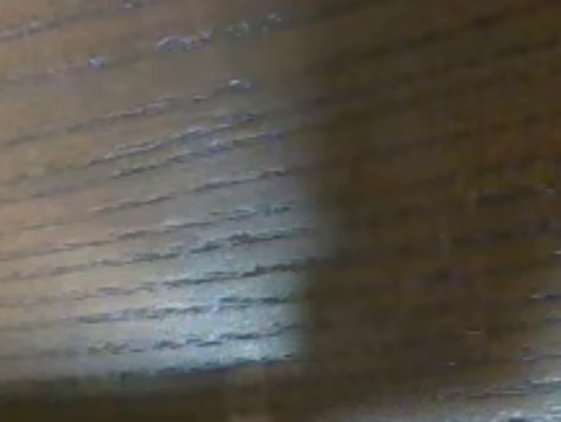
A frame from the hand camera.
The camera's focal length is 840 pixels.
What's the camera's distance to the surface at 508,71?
Around 90 millimeters.
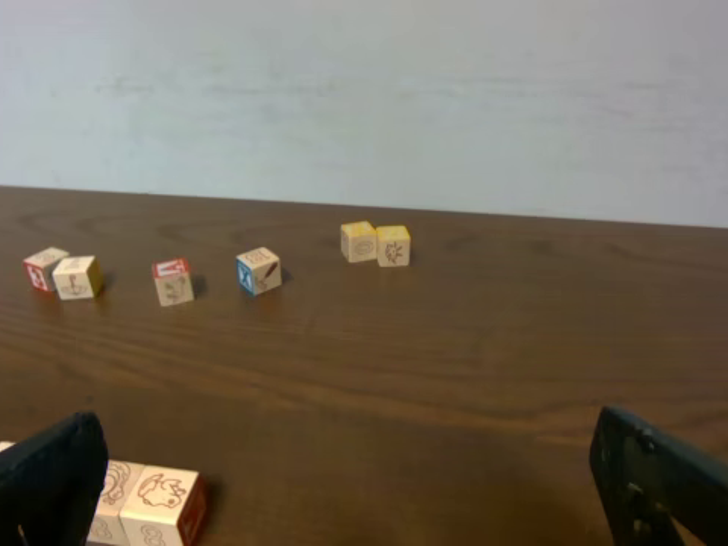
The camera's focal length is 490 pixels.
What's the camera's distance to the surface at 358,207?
Around 609 millimeters.
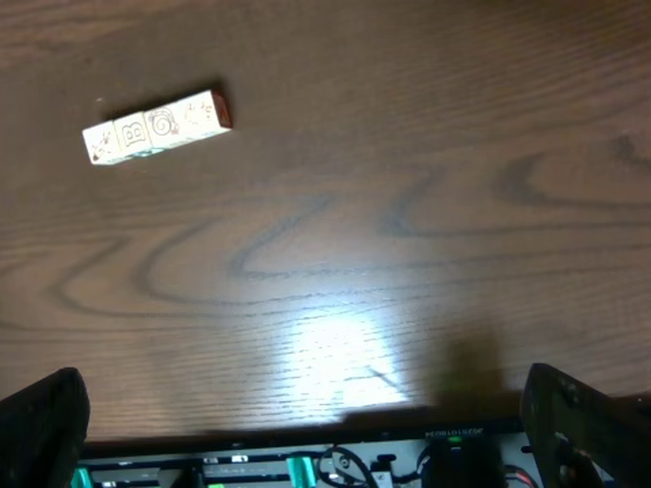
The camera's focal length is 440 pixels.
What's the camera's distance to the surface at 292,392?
Around 396 millimeters.
